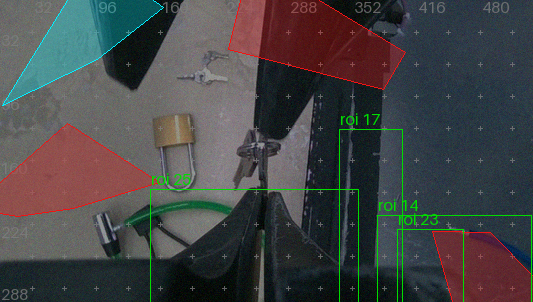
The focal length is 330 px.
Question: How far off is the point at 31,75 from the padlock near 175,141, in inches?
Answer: 9.9

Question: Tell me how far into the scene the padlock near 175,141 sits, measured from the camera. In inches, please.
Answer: 19.3

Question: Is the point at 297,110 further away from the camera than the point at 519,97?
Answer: no

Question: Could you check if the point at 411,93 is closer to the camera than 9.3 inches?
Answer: no

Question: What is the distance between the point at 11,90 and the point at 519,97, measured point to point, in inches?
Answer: 32.8

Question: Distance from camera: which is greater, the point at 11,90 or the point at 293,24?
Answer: point at 11,90

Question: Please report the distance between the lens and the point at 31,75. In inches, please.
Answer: 20.3

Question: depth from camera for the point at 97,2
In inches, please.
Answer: 4.0

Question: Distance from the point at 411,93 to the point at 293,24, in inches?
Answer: 20.8

